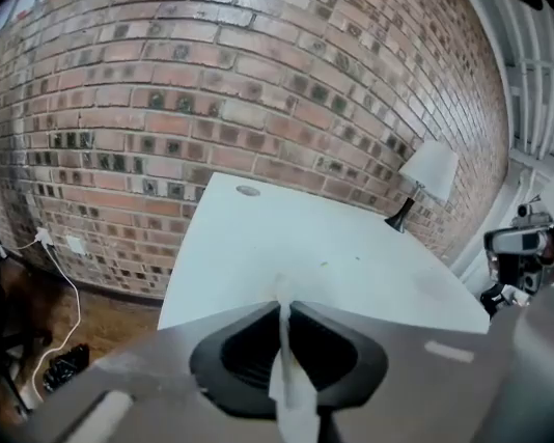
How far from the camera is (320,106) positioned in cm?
36.9

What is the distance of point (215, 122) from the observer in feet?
1.14

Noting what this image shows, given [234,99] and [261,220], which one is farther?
[234,99]

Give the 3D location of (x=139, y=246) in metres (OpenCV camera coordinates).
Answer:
(-0.519, 0.093, 0.479)

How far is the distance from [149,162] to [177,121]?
0.14 meters

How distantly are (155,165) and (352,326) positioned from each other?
0.52m

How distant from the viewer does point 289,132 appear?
0.40 meters

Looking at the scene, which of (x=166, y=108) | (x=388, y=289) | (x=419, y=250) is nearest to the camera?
(x=388, y=289)

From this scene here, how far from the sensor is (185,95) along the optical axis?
11.47 inches

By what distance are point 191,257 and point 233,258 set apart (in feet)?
0.16

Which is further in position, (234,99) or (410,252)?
(410,252)

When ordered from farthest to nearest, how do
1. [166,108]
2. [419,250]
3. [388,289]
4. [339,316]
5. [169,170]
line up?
[419,250] > [169,170] > [166,108] > [388,289] > [339,316]

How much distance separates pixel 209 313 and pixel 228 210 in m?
0.18

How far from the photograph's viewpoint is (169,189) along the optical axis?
40.7 cm

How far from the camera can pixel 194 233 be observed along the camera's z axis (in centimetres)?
19.1

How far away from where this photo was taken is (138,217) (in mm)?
424

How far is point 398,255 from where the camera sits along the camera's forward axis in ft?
1.09

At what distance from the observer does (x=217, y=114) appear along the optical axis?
33.6cm

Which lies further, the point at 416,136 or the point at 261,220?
the point at 416,136

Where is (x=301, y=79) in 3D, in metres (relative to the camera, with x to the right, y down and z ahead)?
(0.061, -0.369, 0.322)

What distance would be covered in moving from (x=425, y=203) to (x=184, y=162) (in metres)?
1.16

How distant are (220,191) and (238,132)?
0.587 feet

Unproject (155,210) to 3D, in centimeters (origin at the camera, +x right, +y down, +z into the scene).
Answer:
(-38.7, -3.7, 42.7)
